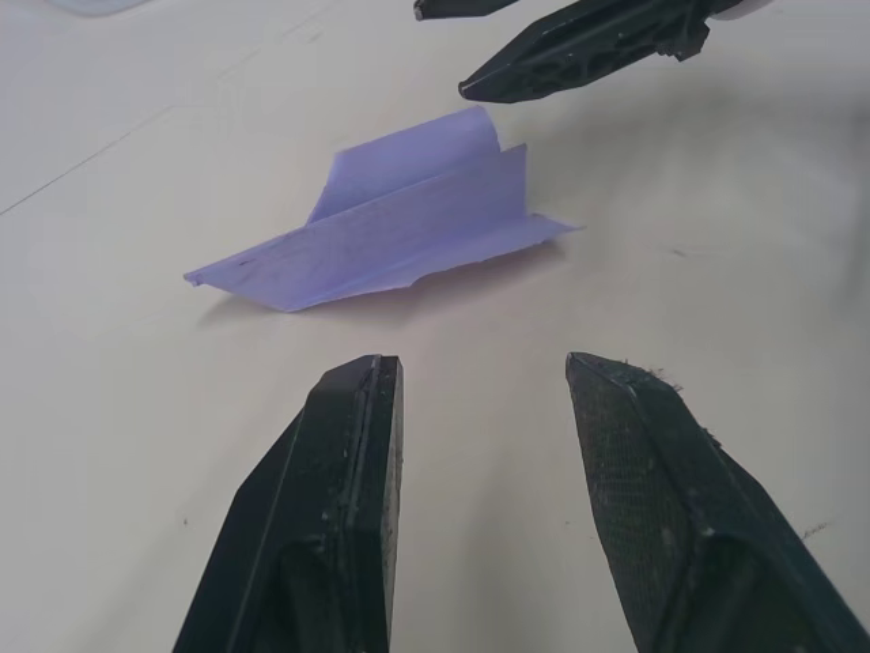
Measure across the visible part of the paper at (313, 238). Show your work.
True span ~ 14.2 cm
Edge pixels: (188, 281), (525, 168)
Span in the image = sqrt((525 - 188)**2 + (281 - 168)**2) = 355 px
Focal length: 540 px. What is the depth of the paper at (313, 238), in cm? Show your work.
Distance from the camera = focal length * true span / span in the image = 540 * 14.2 / 355 = 21.6 cm
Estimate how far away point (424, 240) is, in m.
0.22
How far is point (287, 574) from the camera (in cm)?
5.6
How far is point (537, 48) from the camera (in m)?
0.17
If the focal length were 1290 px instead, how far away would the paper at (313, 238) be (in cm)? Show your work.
Distance from the camera = focal length * true span / span in the image = 1290 * 14.2 / 355 = 51.6 cm
